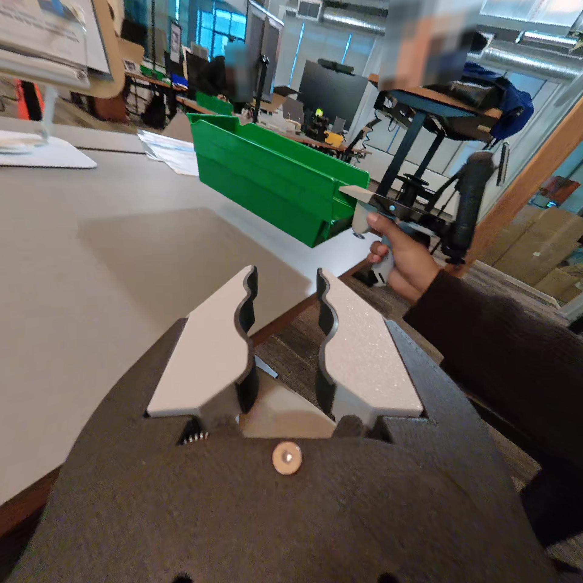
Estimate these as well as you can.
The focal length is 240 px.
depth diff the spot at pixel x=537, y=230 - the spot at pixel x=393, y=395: 319.5 centimeters.
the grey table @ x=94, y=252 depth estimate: 28.7 centimeters.
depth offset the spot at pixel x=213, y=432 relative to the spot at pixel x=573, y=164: -482.1 centimeters.
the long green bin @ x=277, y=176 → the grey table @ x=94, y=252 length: 24.5 centimeters.
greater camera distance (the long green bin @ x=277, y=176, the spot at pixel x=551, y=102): The spot at pixel x=551, y=102.
